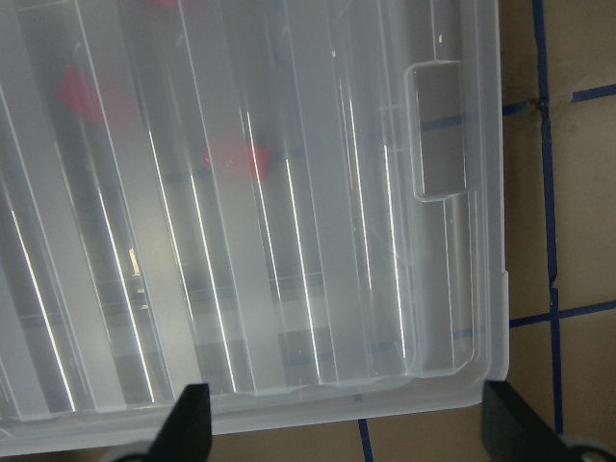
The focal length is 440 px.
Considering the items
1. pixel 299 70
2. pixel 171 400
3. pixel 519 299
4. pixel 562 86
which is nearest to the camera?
pixel 299 70

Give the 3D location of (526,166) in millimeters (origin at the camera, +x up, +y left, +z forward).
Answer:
(64, -222, 463)

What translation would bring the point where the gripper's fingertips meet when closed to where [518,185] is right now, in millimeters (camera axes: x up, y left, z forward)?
(105, -204, 309)

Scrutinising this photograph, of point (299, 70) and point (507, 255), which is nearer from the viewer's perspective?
point (299, 70)

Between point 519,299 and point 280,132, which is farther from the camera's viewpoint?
point 519,299

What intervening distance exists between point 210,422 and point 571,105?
462 mm

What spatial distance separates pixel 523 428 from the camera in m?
0.12

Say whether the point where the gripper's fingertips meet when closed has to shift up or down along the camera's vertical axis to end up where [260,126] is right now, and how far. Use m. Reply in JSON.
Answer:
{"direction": "up", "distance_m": 0.134}

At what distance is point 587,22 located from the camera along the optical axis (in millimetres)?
428

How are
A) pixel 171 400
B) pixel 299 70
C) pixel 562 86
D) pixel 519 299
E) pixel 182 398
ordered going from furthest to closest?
pixel 519 299 > pixel 562 86 > pixel 171 400 > pixel 299 70 > pixel 182 398

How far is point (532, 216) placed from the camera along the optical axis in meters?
0.48

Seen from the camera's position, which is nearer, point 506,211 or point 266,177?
point 266,177

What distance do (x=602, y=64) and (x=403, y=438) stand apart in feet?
1.54

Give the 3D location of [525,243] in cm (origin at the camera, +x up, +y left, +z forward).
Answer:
(-1.6, -23.0, 48.5)

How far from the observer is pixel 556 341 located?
51.7 cm

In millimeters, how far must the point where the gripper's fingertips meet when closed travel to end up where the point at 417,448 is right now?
465

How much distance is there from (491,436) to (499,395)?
0.050 ft

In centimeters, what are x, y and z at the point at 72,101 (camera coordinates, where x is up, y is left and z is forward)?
(9.0, 17.1, 31.5)

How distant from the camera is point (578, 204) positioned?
1.558 ft

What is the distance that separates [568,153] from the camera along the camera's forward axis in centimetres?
46.0

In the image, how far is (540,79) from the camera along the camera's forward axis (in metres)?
0.44

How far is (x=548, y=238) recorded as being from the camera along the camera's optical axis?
484mm

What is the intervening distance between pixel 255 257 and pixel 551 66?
347mm

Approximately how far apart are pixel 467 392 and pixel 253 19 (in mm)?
317

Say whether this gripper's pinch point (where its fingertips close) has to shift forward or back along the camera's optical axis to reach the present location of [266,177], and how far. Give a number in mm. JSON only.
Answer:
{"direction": "forward", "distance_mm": 172}

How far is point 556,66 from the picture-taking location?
43.8cm

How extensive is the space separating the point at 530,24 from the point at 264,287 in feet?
1.17
